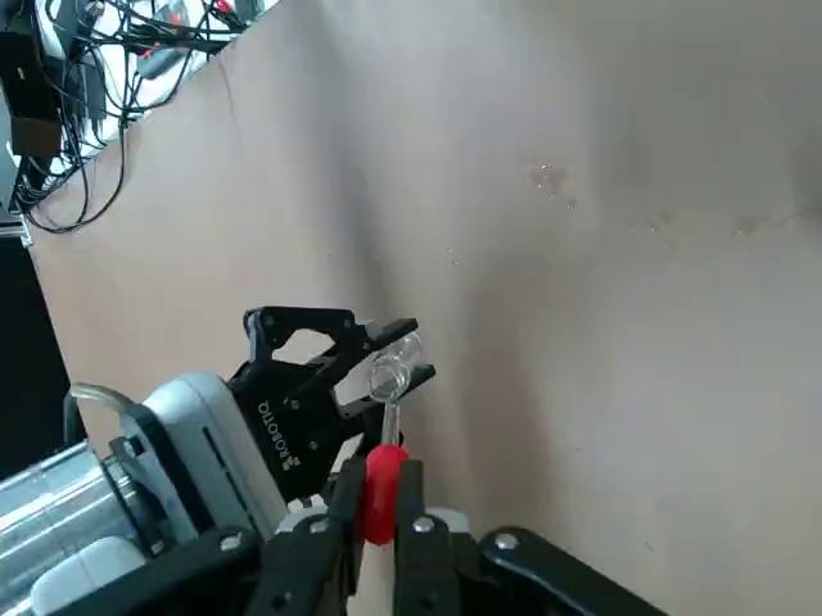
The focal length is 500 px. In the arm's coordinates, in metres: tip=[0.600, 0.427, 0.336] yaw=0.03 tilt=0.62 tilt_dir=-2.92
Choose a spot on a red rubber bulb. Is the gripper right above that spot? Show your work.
Red rubber bulb: at (383, 461)
Spot straight below the gripper: (627, 299)
Gap right in the image ≈ 0.001 m
Gap up in the image ≈ 0.009 m (as if seen from straight overhead; perspective puts the point's pixel below the landing spot)
Image right, in the arm's axes = (cos(yaw), sin(yaw)) = (cos(0.03), sin(0.03)) = (1.000, 0.030)
Image up, in the arm's axes = (-sin(yaw), cos(yaw)) = (-0.030, 1.000)
Move = gap right × image right + gap up × image up = 0.001 × (1.000, 0.030) + 0.009 × (-0.030, 1.000) = (0.001, 0.009) m
New position = tip + move = (0.600, 0.427) + (0.001, 0.009) = (0.601, 0.436) m
Length of the move = √(0.001² + 0.009²) = 0.009 m
Lined up (within 0.02 m)? 0.009 < 0.02, so yes
